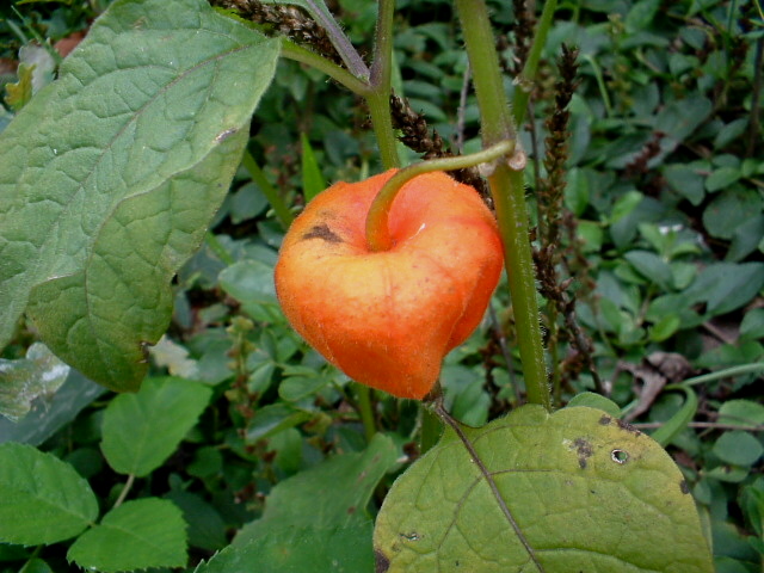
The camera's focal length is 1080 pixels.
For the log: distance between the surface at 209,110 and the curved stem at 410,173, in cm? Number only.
4.0

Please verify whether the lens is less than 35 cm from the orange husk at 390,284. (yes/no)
yes

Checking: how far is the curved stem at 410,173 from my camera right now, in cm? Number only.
21.1

